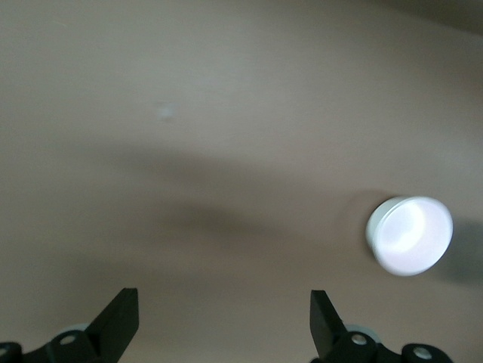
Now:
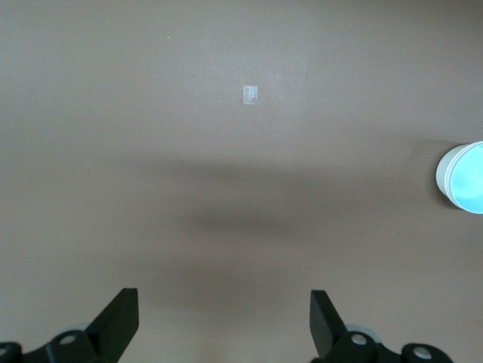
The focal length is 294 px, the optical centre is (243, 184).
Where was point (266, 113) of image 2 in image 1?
[184, 137]
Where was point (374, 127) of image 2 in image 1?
[308, 167]
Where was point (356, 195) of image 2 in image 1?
[282, 240]
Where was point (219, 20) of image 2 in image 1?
[134, 15]
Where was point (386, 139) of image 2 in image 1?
[319, 181]
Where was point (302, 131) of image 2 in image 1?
[225, 162]
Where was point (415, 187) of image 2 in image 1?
[346, 236]
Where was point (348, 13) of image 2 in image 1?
[289, 34]
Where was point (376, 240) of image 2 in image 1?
[300, 290]
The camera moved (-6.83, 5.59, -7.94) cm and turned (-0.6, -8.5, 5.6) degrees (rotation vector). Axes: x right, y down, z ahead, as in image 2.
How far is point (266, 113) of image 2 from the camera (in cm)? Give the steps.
In image 1: (184, 137)
Lens distortion: small
Without the rotation = (184, 137) rotated by (0.6, 8.5, -5.6) degrees = (224, 139)
Shift in x = 224 − 266 = -42 px
Pixels from centre = 224 − 243 = -19 px
Depth = (focal length × move right − pixels from centre × move ahead) ÷ shift = (294 × (-6.83) − (-19) × (-7.94)) ÷ (-42) = (-2008.02 − 150.86) ÷ (-42) = -2158.88 ÷ (-42) = 51.4 cm
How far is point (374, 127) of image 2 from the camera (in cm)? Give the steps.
In image 1: (308, 167)
Lens distortion: small
Without the rotation = (308, 167) rotated by (0.6, 8.5, -5.6) degrees = (353, 154)
Shift in y = 154 − 127 = 27 px
Pixels from centre = 154 − 184 = -30 px
Depth = (focal length × move down − pixels from centre × move ahead) ÷ shift = (294 × 5.59 − (-30) × (-7.94)) ÷ 27 = (1643.46 − 238.2) ÷ 27 = 1405.26 ÷ 27 = 52.0 cm
